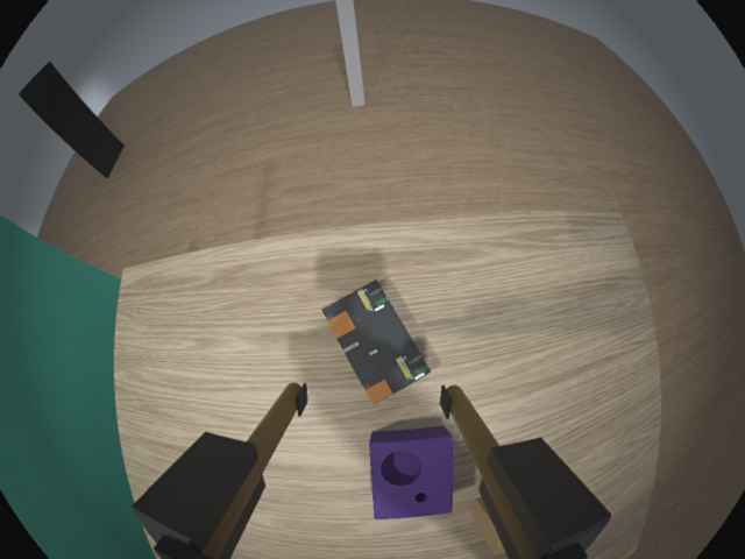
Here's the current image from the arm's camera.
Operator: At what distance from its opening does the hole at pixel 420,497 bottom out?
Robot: 1.2 cm
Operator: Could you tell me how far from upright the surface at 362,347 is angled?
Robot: 90°
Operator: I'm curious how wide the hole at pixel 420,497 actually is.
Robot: 1.0 cm
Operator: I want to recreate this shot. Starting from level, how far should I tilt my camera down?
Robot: 72°
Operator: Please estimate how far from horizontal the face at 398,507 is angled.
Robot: 0°
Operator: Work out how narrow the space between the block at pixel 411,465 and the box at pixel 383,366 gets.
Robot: 2.9 cm
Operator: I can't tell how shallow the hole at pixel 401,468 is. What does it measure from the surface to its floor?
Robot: 1.4 cm
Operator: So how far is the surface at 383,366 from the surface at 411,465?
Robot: 9.4 cm
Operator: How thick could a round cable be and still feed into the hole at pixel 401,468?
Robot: 3.4 cm
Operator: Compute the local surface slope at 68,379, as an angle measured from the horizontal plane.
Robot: 90°
